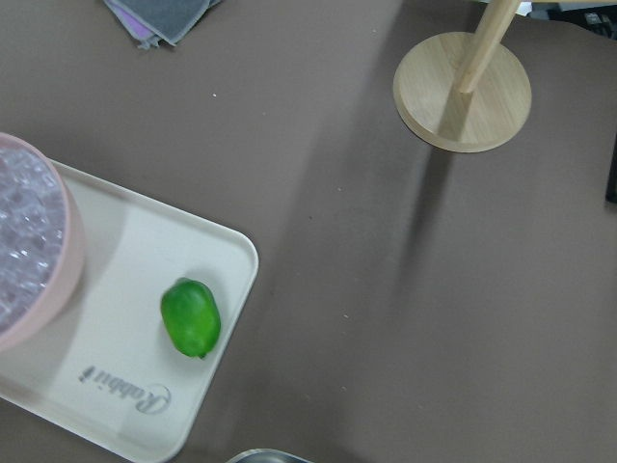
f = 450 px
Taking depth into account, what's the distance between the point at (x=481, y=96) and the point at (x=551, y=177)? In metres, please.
0.112 m

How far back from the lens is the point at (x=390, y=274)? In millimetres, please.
436 mm

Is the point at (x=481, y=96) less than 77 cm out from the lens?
yes

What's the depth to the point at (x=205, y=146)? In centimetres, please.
48.7 cm

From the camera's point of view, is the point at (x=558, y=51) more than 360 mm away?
yes

